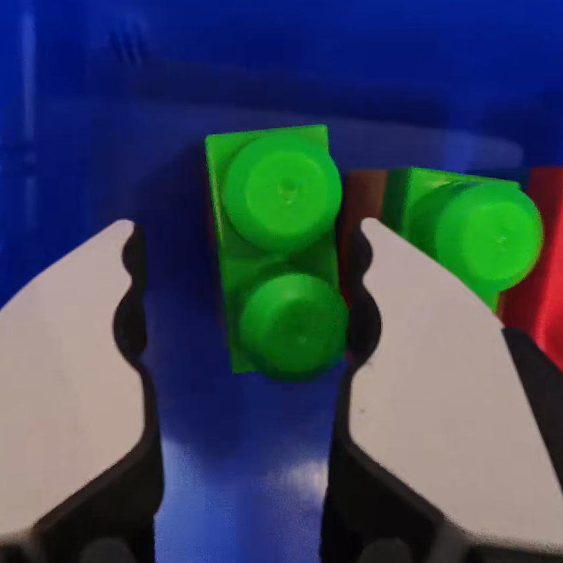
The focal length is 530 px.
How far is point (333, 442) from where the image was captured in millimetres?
75

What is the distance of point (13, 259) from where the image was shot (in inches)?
4.88

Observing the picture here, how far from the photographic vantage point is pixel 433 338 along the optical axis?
9.1 centimetres

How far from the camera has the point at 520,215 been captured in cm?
12.8

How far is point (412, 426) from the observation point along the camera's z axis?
0.075m

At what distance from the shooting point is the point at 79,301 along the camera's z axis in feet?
0.313

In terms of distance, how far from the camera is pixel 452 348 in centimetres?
8.9

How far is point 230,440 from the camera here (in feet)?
0.685
